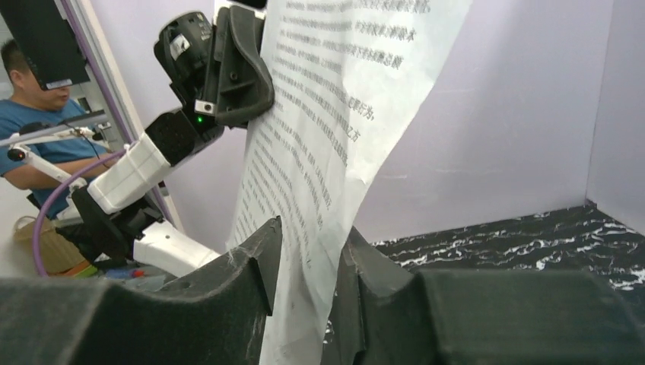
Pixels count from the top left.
Prompt: Which of pixel column 182, row 201 or pixel column 254, row 322 is the shorter distance from the camera? Use a full sentence.
Response: Comparing how far pixel column 182, row 201 and pixel column 254, row 322 are from the camera, the nearer is pixel column 254, row 322.

Prompt: What is the direct line distance between pixel column 432, row 106 and pixel column 471, row 60? (in inches) Use a full sentence.
Response: Pixel column 471, row 60 lies at a distance from pixel column 432, row 106 of about 4.8 inches.

Prompt: What is the distance between the camera and pixel column 562, row 82? (in inches) Use a full sentence.
Response: The distance between the lens and pixel column 562, row 82 is 28.4 inches.

Prompt: Give me the range from the camera to pixel column 116, row 109. (in inches) Use a full sentence.
Response: Seen from the camera, pixel column 116, row 109 lies at a depth of 25.9 inches.

Prompt: Along the viewing direction, how far away is pixel column 432, row 106? (in inches) Use a full sentence.
Response: Relative to the camera, pixel column 432, row 106 sits at a depth of 28.9 inches.

Prompt: is the camera less than 9.2 inches away from pixel column 302, row 191
Return a boolean.
Response: true

Prompt: Say the depth of pixel column 471, row 60. (in inches) Use a full sentence.
Response: The range from the camera to pixel column 471, row 60 is 27.4 inches.

